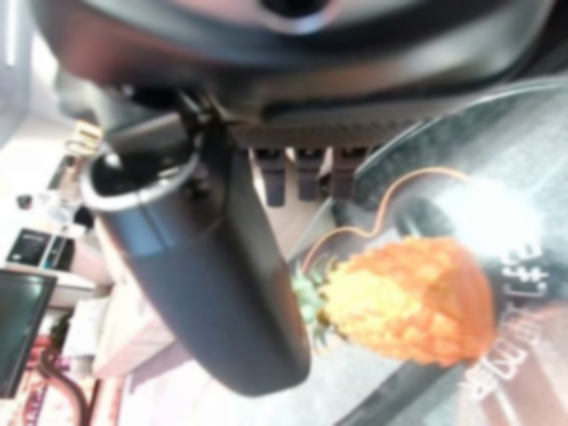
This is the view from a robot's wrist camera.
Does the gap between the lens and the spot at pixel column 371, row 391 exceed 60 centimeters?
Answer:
No
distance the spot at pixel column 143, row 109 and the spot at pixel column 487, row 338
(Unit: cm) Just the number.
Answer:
23
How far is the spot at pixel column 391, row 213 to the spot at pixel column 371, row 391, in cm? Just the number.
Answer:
19
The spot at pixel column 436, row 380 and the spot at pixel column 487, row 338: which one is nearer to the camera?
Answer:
spot at pixel column 487, row 338
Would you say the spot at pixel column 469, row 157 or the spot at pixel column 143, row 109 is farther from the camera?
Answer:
spot at pixel column 469, row 157
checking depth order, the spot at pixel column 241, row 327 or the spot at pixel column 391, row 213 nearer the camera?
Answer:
spot at pixel column 241, row 327
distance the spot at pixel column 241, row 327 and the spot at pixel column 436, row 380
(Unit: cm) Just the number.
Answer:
24
